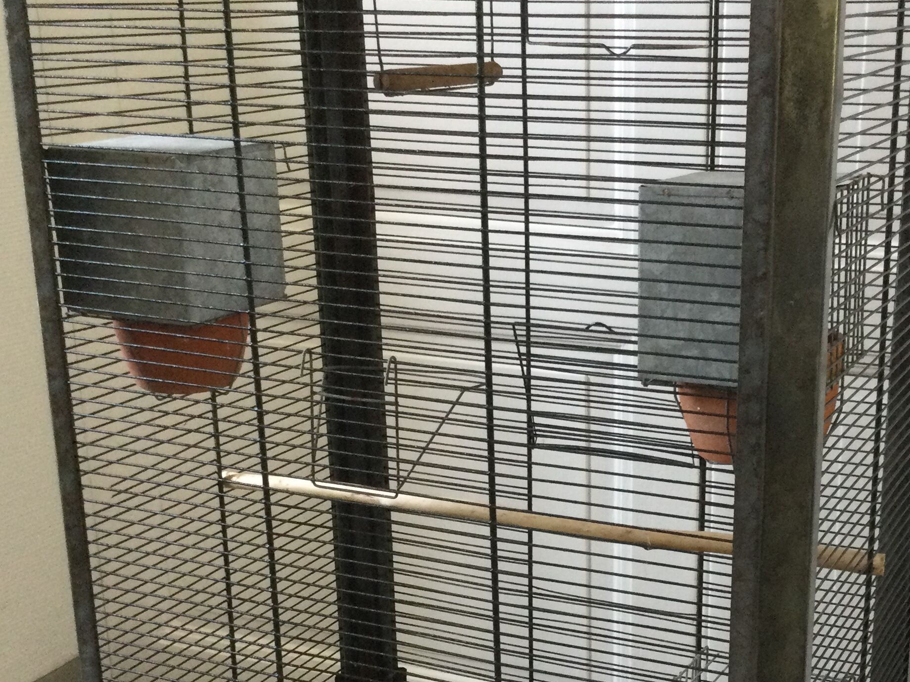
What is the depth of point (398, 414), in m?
0.906
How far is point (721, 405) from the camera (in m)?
0.871
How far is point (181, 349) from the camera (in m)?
1.039
